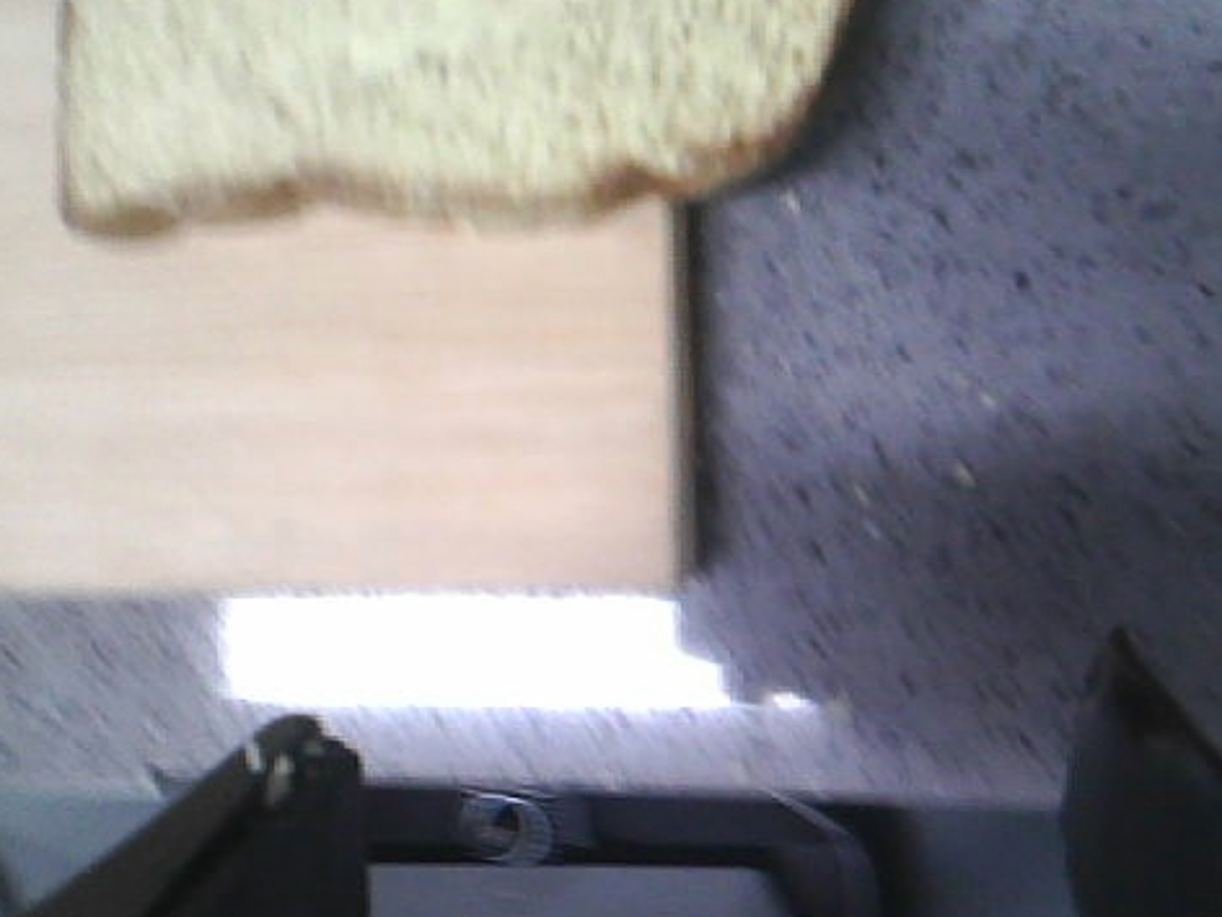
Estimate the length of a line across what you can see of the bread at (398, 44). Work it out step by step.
True size ≈ 13.5 cm
Edge pixels: (63, 44), (832, 44)
Size in pixels = 832 − 63 = 769 px
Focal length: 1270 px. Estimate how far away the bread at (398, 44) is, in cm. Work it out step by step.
Distance = focal length × true size ÷ size in pixels = 1270 × 13.5 ÷ 769 = 22.3 cm
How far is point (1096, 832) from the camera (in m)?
0.108
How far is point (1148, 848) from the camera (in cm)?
9.7
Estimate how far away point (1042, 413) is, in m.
0.229
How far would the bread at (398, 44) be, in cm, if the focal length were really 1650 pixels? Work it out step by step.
Distance = focal length × true size ÷ size in pixels = 1650 × 13.5 ÷ 769 = 29.0 cm
